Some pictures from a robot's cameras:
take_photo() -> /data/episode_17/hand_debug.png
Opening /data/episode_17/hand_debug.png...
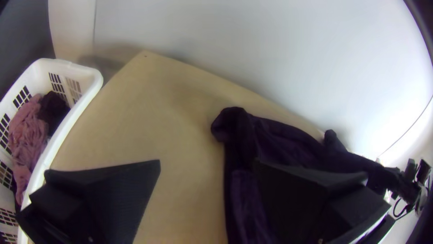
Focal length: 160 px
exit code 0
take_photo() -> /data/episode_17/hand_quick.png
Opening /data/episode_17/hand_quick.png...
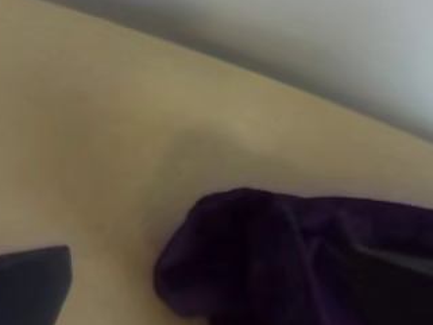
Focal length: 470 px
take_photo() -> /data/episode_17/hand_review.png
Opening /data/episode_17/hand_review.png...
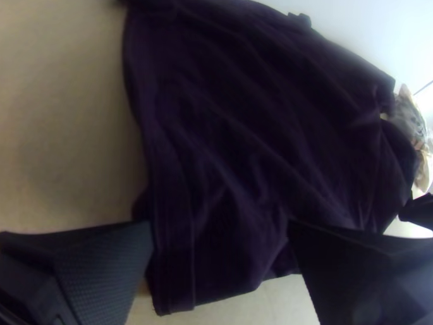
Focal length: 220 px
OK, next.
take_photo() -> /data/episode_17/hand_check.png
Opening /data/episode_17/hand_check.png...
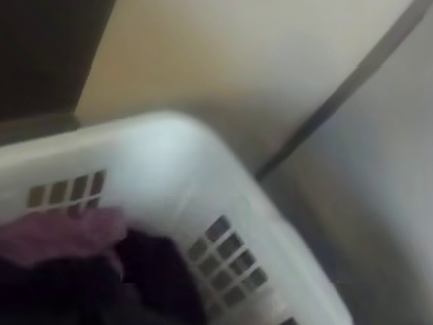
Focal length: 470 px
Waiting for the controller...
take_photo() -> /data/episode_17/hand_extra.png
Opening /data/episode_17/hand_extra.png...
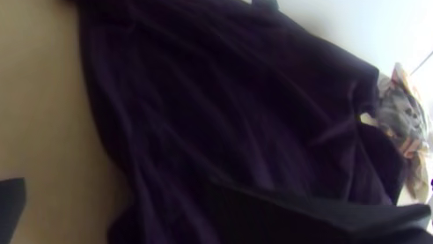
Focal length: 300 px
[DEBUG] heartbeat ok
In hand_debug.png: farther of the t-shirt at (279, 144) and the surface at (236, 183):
t-shirt at (279, 144)
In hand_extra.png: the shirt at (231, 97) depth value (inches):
13.2
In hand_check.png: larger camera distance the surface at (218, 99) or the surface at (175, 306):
surface at (218, 99)
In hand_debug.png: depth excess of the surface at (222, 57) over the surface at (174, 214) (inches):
11.5
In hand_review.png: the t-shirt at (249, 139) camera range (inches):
7.1
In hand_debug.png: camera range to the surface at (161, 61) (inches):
14.9
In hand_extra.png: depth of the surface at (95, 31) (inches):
11.2
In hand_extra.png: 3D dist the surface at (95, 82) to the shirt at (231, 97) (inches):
5.8
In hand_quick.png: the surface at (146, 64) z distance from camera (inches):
13.0
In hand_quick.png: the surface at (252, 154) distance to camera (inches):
12.3
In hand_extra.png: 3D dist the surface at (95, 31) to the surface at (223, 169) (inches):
7.4
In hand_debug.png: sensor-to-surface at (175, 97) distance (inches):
12.6
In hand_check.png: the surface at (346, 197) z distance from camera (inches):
28.1
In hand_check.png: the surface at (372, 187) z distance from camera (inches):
26.5
